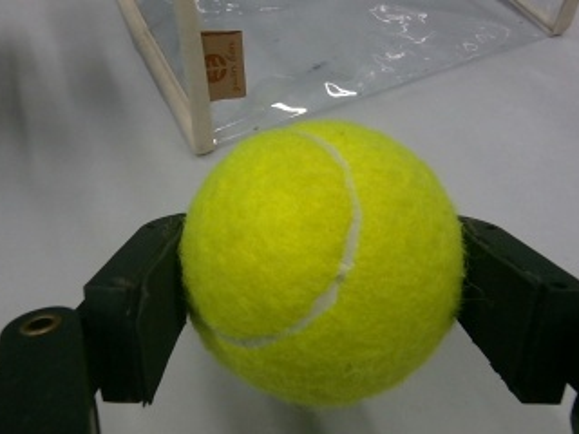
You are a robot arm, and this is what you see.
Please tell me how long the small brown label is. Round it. Roughly 0.03 m.
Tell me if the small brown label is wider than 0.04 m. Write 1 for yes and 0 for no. 0
